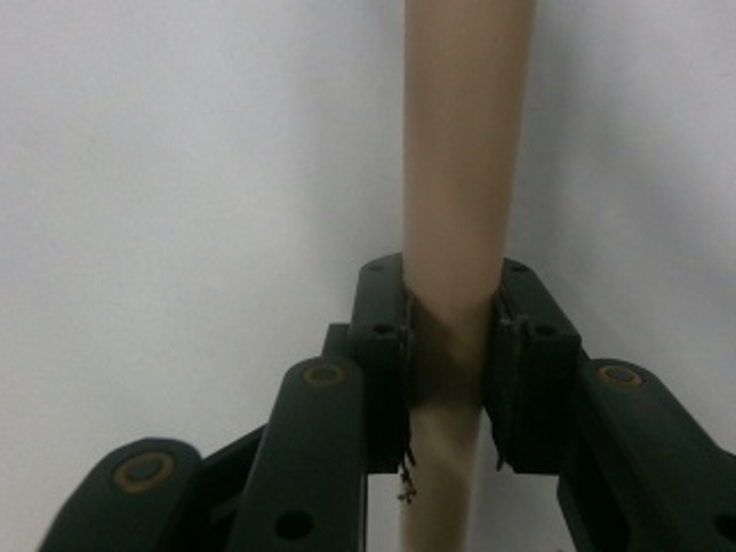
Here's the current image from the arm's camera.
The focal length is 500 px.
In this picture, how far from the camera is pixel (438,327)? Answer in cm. 8.5 centimetres
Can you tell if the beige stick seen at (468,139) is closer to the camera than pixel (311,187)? yes
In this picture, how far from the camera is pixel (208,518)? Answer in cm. 6.2 centimetres
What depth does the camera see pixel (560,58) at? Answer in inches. 4.5 inches
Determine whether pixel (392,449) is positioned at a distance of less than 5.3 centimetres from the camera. no
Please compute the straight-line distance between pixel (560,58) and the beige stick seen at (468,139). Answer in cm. 6.4 centimetres
